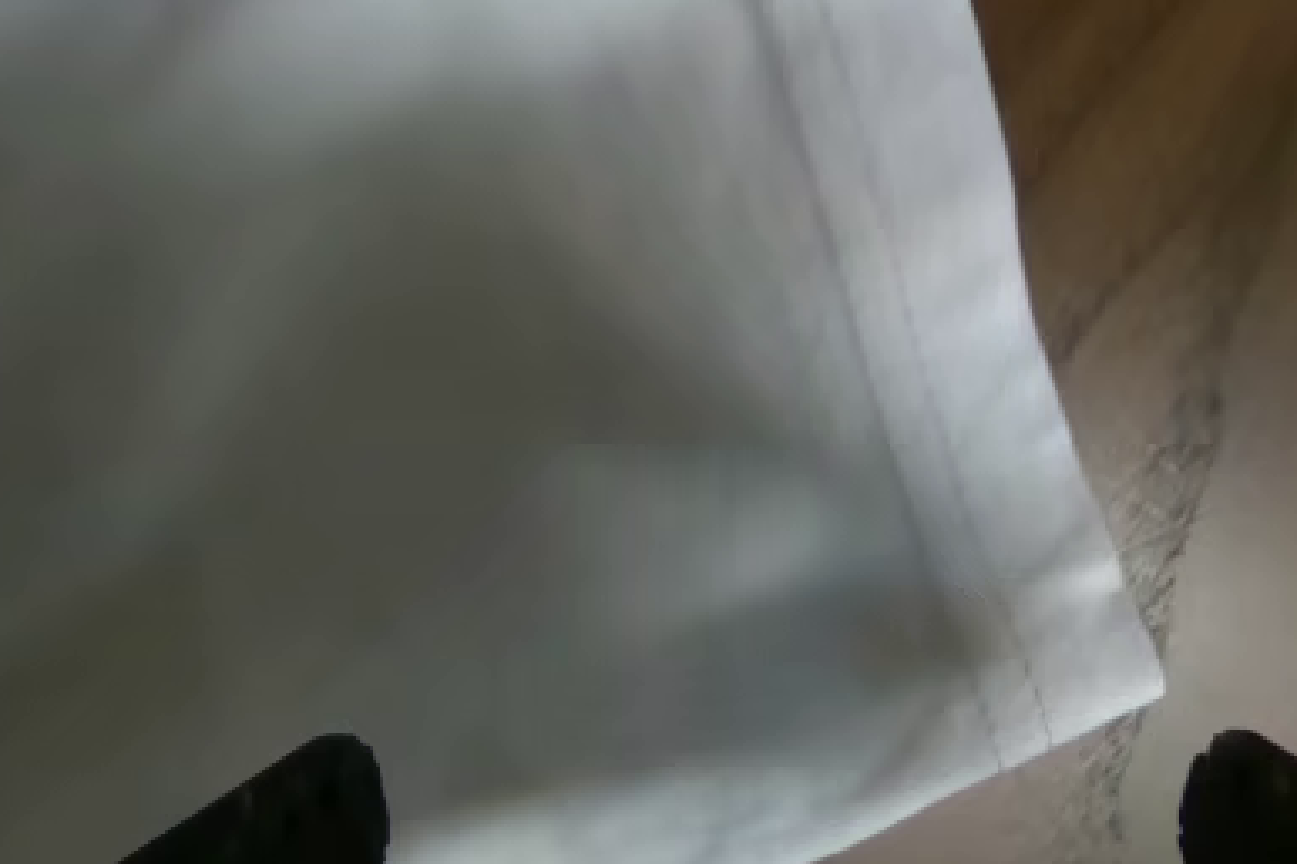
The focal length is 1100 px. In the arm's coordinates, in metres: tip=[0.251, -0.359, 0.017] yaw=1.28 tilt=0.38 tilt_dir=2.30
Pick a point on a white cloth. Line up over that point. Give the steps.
White cloth: at (374, 358)
Where the gripper would land: (738, 685)
Offset right in the picture ~ -0.036 m
Offset up in the picture ~ 0.036 m
Picture right, in the arm's axes = (cos(yaw), sin(yaw)) = (cos(1.28), sin(1.28)) = (0.287, 0.958)
Picture up, in the arm's axes = (-sin(yaw), cos(yaw)) = (-0.958, 0.287)
Move = offset right * picture right + offset up * picture up = -0.036 * (0.287, 0.958) + 0.036 * (-0.958, 0.287) = (-0.045, -0.024) m
New position = tip + move = (0.251, -0.359) + (-0.045, -0.024) = (0.206, -0.383) m
Distance to move = sqrt((-0.045)**2 + (-0.024)**2) = 0.051 m
Already lined up (within 0.02 m)? 0.051 >= 0.02, so no
